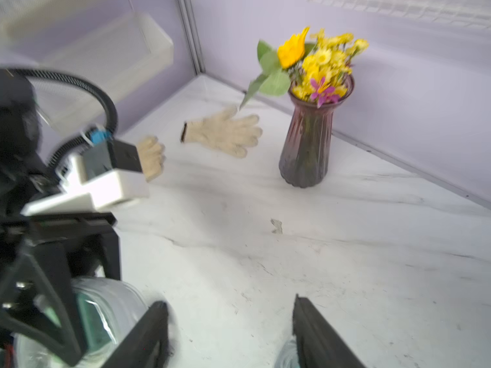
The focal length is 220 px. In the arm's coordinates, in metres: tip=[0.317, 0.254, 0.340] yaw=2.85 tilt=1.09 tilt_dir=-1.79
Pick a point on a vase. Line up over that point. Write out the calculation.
Vase: at (304, 159)
Where the gripper would land: (254, 344)
Gap right in the image ≈ 0.118 m
Gap up in the image ≈ 0.278 m
Image right, in the arm's axes = (cos(yaw), sin(yaw)) = (cos(2.85), sin(2.85)) = (-0.958, 0.287)
Image up, in the arm's axes = (-sin(yaw), cos(yaw)) = (-0.287, -0.958)
Move = gap right * image right + gap up * image up = 0.118 * (-0.958, 0.287) + 0.278 * (-0.287, -0.958) = (-0.193, -0.232) m
Goal = tip + move = (0.317, 0.254) + (-0.193, -0.232) = (0.124, 0.022) m
Distance to move = sqrt((-0.193)^2 + (-0.232)^2) = 0.302 m
Lined up to begin with (within 0.02 m)? 0.302 >= 0.02, so no
